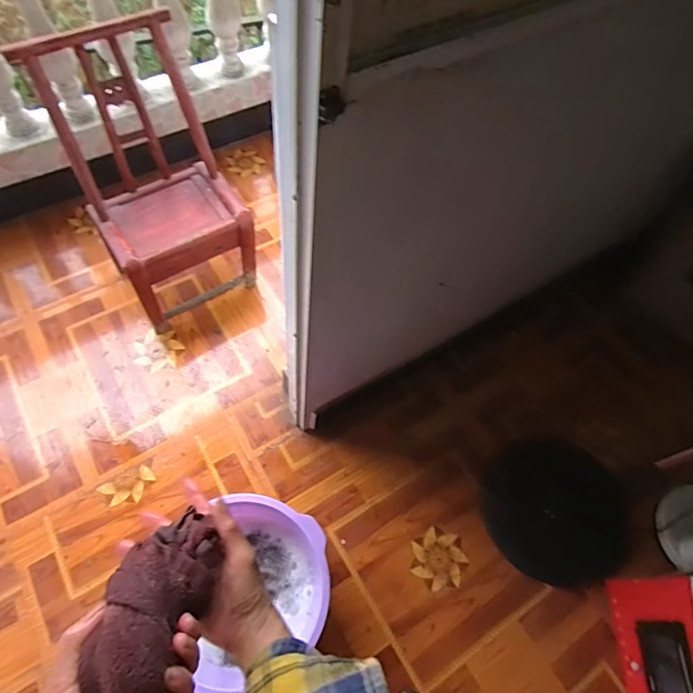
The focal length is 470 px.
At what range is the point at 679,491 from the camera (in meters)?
1.377

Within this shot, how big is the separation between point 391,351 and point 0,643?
1.179 m

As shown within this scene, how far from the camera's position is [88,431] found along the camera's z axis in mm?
1337

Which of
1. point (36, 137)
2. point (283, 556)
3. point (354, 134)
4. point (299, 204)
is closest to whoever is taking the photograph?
point (354, 134)

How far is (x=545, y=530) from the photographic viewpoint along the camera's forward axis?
127.5 cm

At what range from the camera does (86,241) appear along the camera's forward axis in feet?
5.657

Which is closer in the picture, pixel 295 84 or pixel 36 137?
pixel 295 84

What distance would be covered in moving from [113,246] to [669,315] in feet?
5.744

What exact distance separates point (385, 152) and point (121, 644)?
1.759 ft

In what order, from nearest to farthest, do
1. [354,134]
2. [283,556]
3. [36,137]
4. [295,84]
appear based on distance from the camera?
[295,84] < [354,134] < [283,556] < [36,137]

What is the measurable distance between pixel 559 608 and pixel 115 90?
1.781m

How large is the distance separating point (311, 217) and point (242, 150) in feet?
5.193

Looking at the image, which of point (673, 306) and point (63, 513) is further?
point (673, 306)

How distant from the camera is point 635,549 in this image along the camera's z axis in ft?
4.366

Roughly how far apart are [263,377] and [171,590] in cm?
109.9

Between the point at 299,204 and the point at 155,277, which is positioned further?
the point at 155,277

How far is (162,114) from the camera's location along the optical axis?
1.754 meters

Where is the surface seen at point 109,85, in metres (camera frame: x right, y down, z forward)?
(-0.613, -0.674, 1.197)

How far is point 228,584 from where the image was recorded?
1.363ft

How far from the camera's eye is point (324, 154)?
0.496 m

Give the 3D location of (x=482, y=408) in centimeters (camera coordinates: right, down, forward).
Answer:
(43.2, 19.9, 151.2)

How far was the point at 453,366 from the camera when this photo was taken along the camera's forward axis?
4.875 ft

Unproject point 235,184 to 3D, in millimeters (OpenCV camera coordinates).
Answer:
(-469, -680, 1955)
